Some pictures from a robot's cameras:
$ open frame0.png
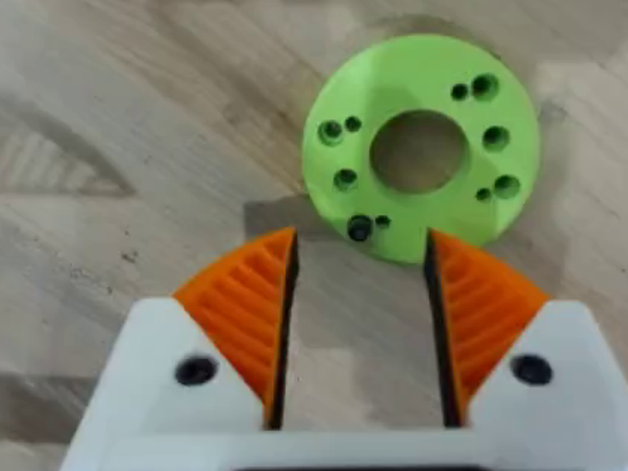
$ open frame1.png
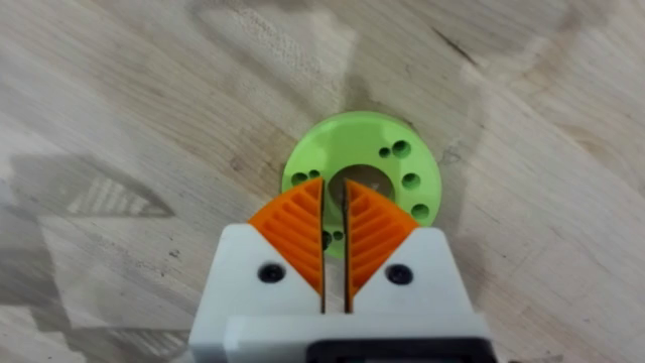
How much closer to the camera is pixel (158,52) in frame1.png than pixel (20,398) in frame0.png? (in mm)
89 millimeters
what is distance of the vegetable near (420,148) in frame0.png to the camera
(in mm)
approx. 217 millimeters
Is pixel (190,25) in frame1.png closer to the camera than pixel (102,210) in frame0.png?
yes
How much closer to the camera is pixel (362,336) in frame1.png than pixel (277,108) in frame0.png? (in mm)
114 millimeters
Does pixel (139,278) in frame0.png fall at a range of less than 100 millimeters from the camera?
no
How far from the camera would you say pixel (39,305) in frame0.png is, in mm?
approx. 266 millimeters
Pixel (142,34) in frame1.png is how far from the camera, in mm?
approx. 197 millimeters
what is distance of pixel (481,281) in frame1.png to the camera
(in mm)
approx. 245 millimeters
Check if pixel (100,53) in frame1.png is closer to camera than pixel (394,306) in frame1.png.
no
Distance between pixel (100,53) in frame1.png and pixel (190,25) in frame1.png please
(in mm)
approx. 55 millimeters
